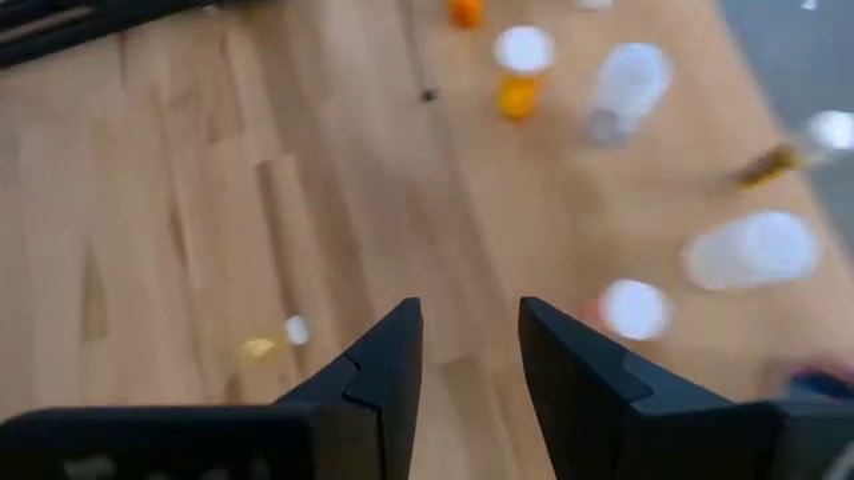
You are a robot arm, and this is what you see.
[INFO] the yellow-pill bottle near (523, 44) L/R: Right
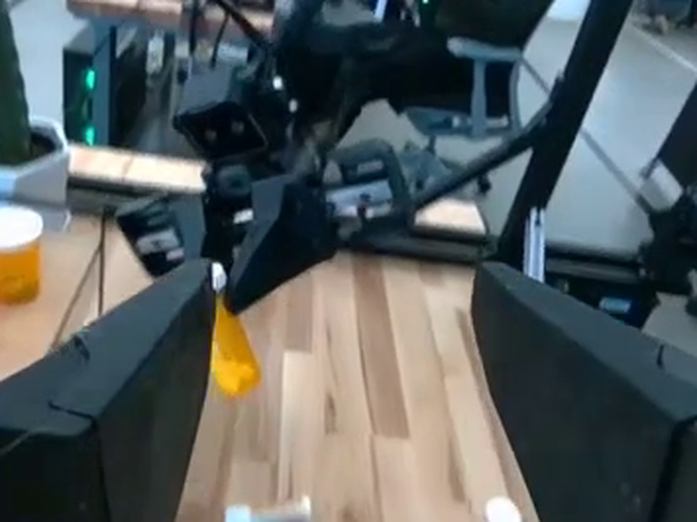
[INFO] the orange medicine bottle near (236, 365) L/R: Left
